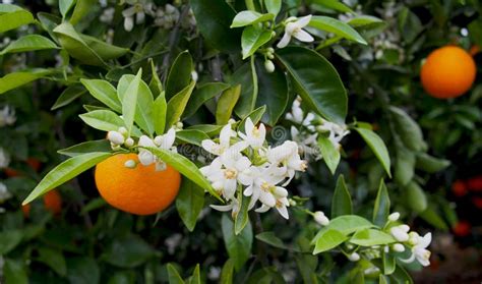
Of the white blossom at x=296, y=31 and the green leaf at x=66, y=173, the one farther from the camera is the white blossom.
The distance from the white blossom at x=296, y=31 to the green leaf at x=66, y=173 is 248 mm.
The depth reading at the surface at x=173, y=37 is 950 mm.
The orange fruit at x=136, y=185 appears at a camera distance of 778 mm.
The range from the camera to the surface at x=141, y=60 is 905 mm.
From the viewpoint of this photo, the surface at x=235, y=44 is 852 mm away.
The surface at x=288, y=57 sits 858 mm from the camera.
